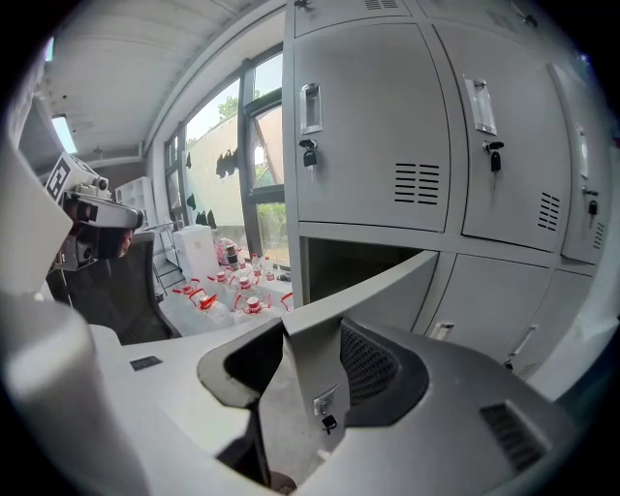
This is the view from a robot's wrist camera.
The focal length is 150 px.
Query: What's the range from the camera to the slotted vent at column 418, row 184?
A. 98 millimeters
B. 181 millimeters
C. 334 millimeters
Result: B
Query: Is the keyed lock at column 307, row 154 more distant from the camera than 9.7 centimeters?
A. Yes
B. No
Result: A
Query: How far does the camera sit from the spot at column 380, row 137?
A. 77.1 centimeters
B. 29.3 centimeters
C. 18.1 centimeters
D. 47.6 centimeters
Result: C
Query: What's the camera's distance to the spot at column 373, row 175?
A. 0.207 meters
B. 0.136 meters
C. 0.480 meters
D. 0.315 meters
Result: A
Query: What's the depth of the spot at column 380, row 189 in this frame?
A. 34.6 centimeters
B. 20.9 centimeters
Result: B
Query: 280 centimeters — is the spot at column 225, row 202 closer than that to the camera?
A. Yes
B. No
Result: A
